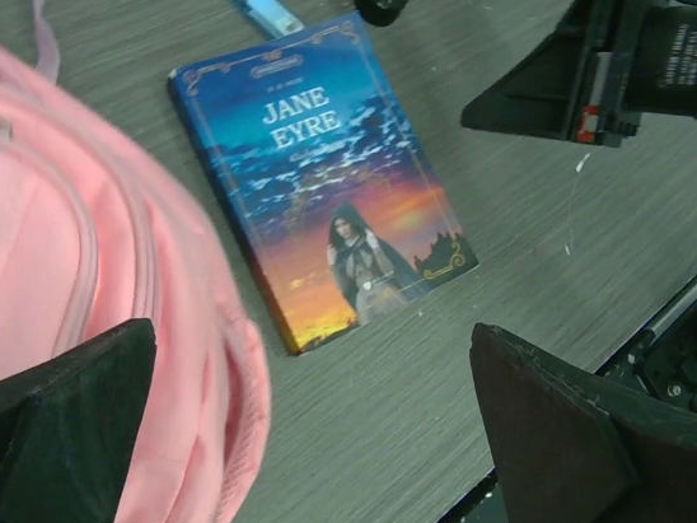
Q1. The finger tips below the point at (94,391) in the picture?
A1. no

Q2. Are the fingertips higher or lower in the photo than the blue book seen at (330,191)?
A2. lower

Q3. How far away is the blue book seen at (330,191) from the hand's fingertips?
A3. approx 0.246 m

